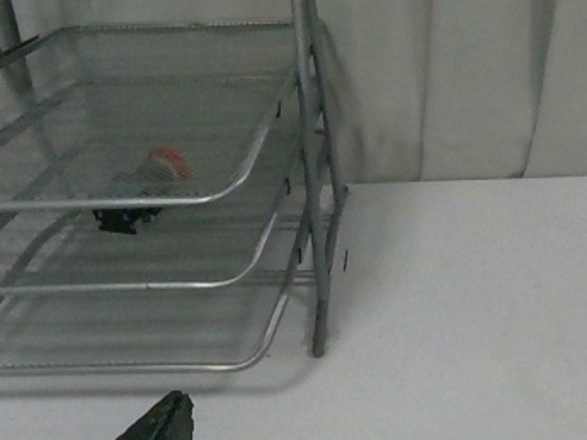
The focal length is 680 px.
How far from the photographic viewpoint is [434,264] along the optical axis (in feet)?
1.964

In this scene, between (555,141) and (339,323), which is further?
(555,141)

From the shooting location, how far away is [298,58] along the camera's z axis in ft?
1.616

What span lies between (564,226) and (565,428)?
0.261 meters

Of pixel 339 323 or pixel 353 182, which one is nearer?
pixel 339 323

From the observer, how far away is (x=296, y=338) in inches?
20.85

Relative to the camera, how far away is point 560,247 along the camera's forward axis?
0.600 metres

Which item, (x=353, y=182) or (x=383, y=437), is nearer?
(x=383, y=437)

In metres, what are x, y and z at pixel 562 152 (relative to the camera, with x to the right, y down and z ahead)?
(0.286, -0.073, 0.695)

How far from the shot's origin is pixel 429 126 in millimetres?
697

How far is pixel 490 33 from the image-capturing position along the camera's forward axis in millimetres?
643

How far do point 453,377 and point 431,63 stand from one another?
1.085 feet

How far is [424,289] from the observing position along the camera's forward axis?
568mm

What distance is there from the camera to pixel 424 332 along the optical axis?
52.1 centimetres

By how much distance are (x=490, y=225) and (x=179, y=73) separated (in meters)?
0.341

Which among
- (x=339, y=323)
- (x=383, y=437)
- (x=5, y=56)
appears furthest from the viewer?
(x=5, y=56)

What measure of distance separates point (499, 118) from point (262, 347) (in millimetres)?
383

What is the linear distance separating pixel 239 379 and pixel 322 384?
61mm

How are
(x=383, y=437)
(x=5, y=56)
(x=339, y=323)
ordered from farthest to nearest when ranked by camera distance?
1. (x=5, y=56)
2. (x=339, y=323)
3. (x=383, y=437)

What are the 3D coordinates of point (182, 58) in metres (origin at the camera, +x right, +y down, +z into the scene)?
(-0.105, -0.157, 0.687)

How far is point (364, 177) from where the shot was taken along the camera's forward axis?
0.741 metres

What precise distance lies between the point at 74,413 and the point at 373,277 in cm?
25.8

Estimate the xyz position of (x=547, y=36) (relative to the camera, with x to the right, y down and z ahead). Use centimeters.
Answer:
(24.6, -17.9, 63.7)
